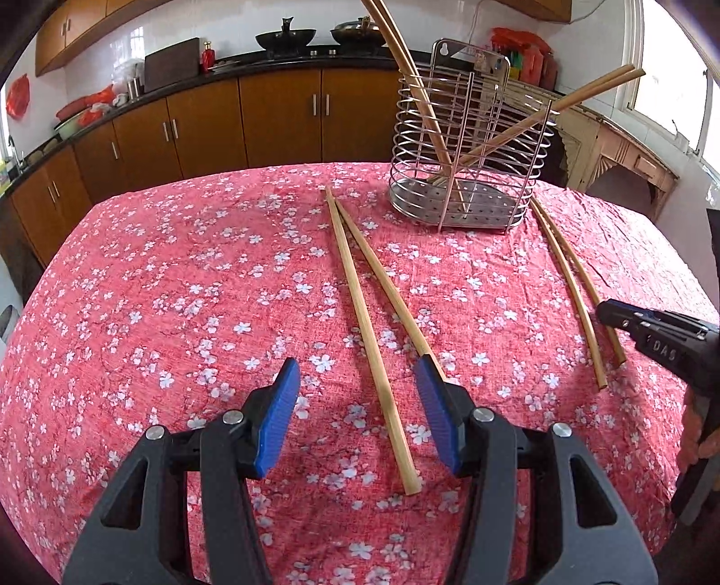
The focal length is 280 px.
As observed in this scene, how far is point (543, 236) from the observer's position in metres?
0.245

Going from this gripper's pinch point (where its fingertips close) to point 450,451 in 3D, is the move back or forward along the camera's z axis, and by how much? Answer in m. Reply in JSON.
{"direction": "back", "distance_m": 0.063}

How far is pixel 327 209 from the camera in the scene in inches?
9.54

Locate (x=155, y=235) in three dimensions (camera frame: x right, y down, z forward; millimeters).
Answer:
(-200, -56, 214)

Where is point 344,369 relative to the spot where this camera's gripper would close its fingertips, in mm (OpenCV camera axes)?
(-8, 5, 10)

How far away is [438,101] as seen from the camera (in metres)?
1.065

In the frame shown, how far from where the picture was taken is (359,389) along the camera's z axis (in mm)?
134

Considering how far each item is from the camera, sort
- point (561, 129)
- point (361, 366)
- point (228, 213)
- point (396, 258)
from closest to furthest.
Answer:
point (361, 366), point (396, 258), point (228, 213), point (561, 129)

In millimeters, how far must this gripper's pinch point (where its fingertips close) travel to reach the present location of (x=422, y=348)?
38

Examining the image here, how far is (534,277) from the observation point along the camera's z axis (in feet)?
0.650

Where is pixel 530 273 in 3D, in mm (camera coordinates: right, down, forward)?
(144, -16, 202)

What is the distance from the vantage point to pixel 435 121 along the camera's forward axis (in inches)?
7.11

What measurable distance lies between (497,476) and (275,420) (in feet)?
0.223

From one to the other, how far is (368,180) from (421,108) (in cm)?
11.9

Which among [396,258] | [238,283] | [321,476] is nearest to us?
[321,476]

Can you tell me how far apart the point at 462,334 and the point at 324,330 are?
0.082m

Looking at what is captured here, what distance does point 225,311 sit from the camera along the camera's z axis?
16.1 cm

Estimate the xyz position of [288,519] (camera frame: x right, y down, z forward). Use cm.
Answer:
(-3.1, 9.8, 8.7)

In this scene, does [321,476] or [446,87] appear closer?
[321,476]

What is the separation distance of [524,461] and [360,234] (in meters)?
0.185

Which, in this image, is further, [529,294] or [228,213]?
[228,213]

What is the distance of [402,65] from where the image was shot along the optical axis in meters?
0.148

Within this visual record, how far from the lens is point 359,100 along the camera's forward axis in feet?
3.426

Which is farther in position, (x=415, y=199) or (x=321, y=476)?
(x=415, y=199)

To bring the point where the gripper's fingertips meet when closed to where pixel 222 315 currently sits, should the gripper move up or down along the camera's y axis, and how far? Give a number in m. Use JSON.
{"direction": "up", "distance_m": 0.021}

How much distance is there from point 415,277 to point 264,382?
120 millimetres

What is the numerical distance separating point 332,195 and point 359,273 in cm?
10.8
